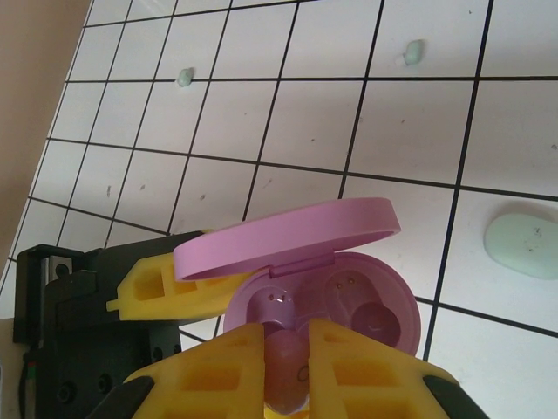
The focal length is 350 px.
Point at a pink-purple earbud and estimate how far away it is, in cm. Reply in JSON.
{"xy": [288, 371], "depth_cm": 8.4}
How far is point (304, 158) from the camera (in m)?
0.359
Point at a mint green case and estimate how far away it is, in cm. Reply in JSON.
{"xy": [526, 247], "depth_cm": 24.3}
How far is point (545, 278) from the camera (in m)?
0.243
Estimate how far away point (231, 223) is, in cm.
38.0
